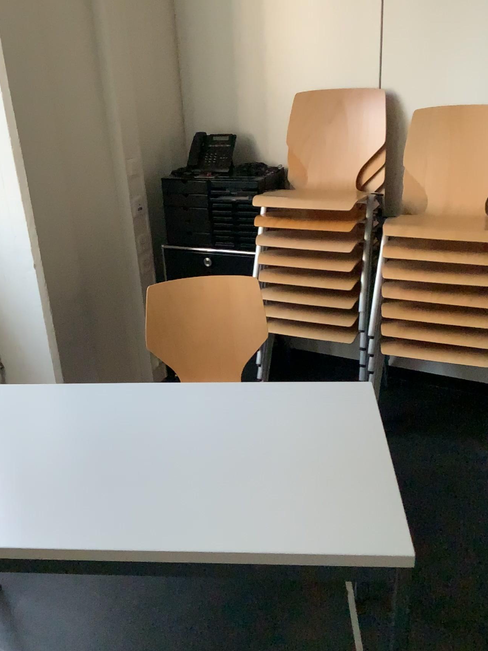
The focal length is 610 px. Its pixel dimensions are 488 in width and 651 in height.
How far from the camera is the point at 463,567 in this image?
194cm

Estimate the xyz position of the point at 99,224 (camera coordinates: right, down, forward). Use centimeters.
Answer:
(-65, -45, 270)

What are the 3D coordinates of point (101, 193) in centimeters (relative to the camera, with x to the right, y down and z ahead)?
(-63, -59, 267)

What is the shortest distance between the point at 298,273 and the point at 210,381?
64cm

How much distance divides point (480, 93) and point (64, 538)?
2.21m

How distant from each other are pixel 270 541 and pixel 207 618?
0.88 metres

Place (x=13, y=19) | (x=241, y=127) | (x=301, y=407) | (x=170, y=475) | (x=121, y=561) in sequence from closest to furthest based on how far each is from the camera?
(x=121, y=561) < (x=170, y=475) < (x=301, y=407) < (x=13, y=19) < (x=241, y=127)

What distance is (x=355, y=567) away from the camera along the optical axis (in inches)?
41.8

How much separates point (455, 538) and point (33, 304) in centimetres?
179

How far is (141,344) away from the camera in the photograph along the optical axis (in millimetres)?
3159

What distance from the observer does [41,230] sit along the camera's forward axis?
2342 millimetres

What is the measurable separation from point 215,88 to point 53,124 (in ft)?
3.00

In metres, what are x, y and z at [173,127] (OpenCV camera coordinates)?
(-0.36, -1.01, 3.05)

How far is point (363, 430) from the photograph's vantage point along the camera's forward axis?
1381 mm

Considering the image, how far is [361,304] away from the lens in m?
2.44

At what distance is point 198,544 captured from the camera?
1.09 meters

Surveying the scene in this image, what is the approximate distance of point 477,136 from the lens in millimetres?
2364

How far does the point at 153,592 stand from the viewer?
6.24 ft

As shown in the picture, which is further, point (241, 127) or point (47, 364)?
point (241, 127)

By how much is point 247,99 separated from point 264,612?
2.18 metres

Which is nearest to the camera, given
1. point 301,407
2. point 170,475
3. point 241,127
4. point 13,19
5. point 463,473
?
point 170,475

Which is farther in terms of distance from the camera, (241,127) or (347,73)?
(241,127)

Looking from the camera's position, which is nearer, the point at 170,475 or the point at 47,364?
the point at 170,475
